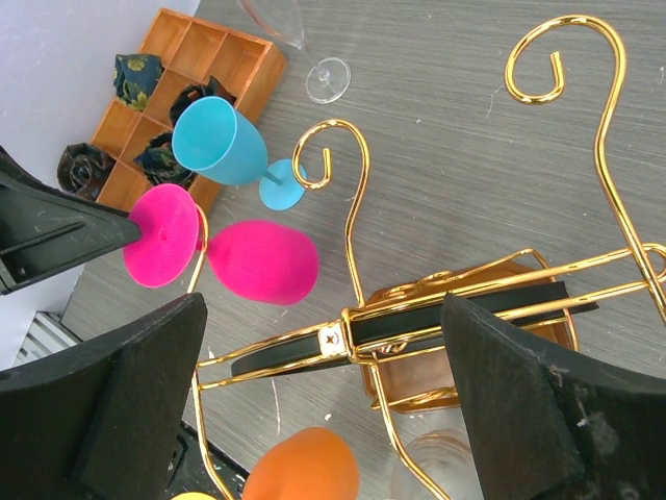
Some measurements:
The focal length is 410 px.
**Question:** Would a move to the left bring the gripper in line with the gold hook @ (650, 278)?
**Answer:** Nope.

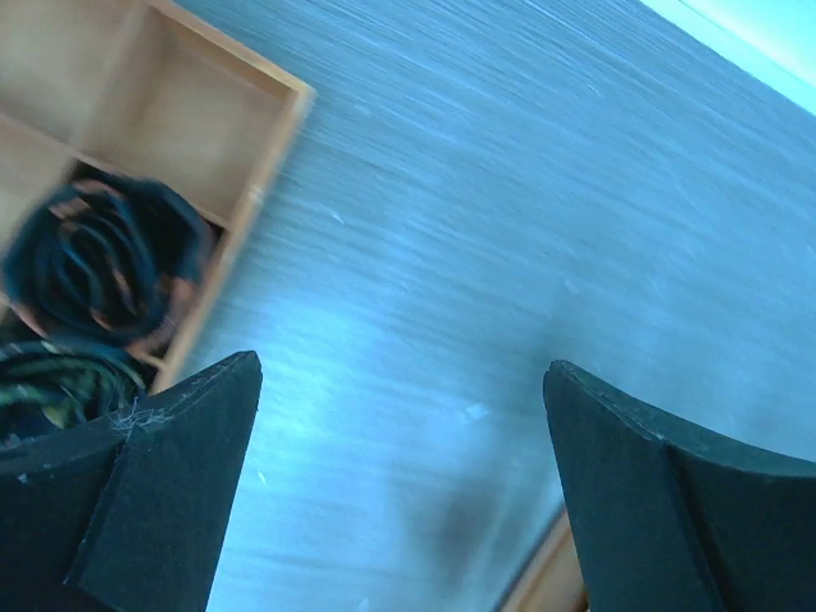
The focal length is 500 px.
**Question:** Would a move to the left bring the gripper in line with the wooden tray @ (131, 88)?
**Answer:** Yep.

